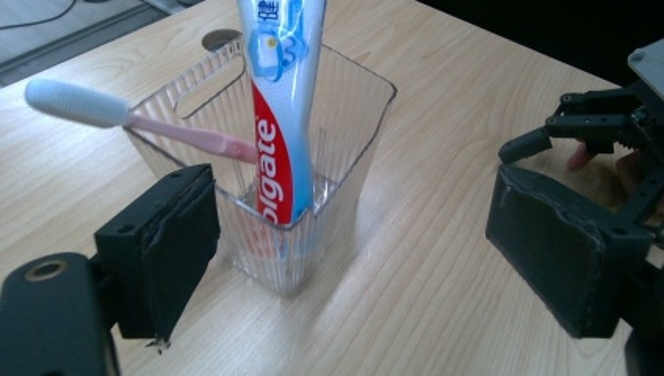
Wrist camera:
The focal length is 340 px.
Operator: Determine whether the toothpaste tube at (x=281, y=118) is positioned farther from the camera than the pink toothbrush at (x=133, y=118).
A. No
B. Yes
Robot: B
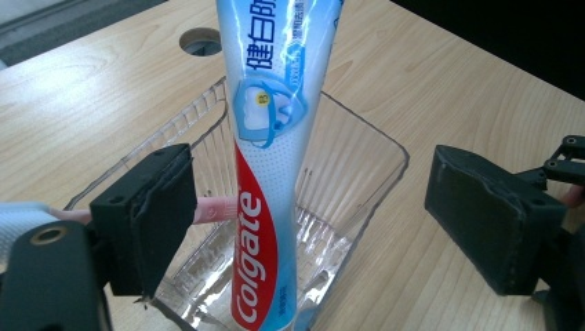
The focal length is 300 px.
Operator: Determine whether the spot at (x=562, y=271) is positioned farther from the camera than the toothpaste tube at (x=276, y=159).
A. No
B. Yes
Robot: A
